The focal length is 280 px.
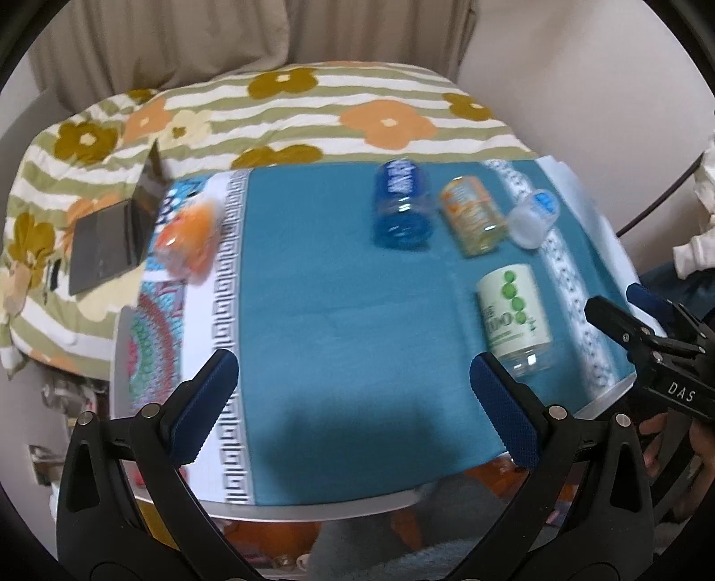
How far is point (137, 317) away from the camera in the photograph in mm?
224

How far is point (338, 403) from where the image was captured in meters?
0.223

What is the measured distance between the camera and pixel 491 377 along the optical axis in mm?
89

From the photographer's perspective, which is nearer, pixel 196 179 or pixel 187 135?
pixel 196 179

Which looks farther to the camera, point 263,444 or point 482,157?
point 482,157

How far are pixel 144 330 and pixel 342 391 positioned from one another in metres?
0.216

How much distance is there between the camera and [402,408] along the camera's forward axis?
224mm

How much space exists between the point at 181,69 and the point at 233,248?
131.0cm

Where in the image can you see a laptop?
[114, 237]

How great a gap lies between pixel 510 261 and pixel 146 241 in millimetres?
717

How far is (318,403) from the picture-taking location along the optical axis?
0.221m

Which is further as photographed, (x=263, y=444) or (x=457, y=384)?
(x=457, y=384)

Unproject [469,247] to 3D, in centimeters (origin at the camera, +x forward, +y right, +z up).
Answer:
(28.7, 12.6, 2.9)

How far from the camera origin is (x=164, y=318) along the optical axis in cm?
24.0

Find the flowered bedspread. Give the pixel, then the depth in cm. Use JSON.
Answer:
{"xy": [291, 112], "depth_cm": 72.4}

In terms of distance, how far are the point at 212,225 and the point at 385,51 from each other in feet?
4.474

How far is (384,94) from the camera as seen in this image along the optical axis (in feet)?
2.664

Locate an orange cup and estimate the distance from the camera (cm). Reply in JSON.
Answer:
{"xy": [190, 239], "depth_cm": 23.5}

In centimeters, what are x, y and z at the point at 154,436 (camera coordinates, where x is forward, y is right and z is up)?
(5.1, -5.6, -4.5)

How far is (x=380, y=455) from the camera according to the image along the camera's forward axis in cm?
20.1
